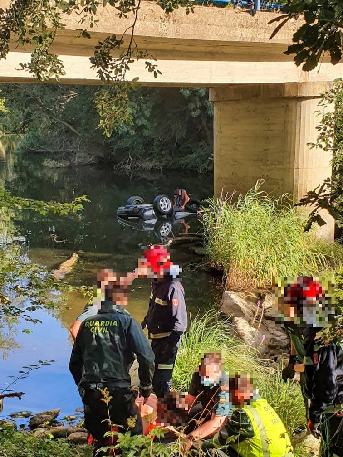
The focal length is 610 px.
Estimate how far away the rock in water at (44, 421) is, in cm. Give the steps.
Opposite edges: (29, 422), (58, 415)
Actual size ≈ 34.1 cm
Size in the image = sqrt((58 - 29)^2 + (422 - 415)^2) = 30 px
Distance = focal length * actual size / size in the image = 610 * 34.1 / 30 = 693.4 cm
